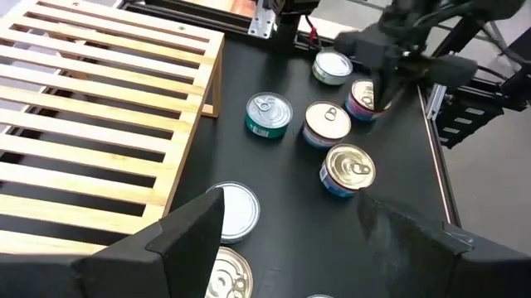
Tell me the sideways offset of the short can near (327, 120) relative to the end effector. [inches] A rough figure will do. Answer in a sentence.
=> Taken left-right from the claw, the short can near (327, 120) is located 4in to the right.
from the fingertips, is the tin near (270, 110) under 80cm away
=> Yes
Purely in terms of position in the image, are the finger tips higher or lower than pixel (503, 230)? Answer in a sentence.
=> The finger tips are higher in the image.
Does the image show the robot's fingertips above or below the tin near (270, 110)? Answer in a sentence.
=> The robot's fingertips appear below the tin near (270, 110) in the image.
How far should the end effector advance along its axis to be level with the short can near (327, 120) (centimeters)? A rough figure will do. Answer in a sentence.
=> Projected onto the approach axis, the distance from the fingertips to the short can near (327, 120) comes to 39cm.
